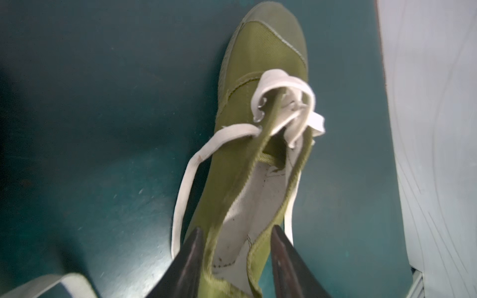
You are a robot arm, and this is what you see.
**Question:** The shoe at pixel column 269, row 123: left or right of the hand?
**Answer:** right

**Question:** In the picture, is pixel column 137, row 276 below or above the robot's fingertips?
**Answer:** below

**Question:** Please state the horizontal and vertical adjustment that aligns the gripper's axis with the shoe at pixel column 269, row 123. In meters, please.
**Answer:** right: 0.02, up: 0.06

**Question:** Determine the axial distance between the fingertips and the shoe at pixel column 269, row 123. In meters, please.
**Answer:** 0.03

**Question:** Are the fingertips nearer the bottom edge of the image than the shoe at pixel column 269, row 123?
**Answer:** yes

